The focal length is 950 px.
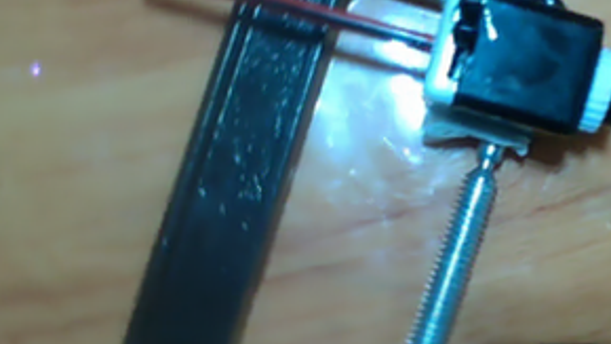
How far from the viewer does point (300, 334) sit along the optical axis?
423 millimetres

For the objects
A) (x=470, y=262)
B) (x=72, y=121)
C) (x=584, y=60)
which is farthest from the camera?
(x=72, y=121)

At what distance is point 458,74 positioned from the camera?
13.13 inches

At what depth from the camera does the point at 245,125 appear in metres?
0.42

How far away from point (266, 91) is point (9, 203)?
12.6cm

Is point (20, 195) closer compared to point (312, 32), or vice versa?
point (312, 32)

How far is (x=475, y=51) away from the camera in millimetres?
332

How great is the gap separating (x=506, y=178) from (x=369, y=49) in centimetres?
8.3

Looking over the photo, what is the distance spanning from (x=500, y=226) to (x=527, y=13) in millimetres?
115

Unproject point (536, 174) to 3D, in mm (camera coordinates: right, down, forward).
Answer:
(101, 1, 410)

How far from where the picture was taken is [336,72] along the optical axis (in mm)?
424

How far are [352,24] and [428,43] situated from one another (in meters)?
0.04

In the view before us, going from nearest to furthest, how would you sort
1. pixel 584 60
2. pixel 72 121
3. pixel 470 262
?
pixel 584 60, pixel 470 262, pixel 72 121

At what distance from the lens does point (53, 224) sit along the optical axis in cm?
43.8

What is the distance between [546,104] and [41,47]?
0.763 ft

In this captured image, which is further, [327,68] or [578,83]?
[327,68]

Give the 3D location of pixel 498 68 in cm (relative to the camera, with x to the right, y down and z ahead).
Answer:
(6.8, -3.7, 33.1)

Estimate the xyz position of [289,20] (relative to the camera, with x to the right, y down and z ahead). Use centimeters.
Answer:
(-0.7, -6.6, 41.4)

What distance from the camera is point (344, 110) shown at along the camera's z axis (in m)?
0.42

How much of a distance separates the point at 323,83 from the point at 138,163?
0.09 metres

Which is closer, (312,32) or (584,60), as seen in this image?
(584,60)

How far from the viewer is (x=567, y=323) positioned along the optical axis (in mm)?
407

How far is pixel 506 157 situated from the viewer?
1.352 ft
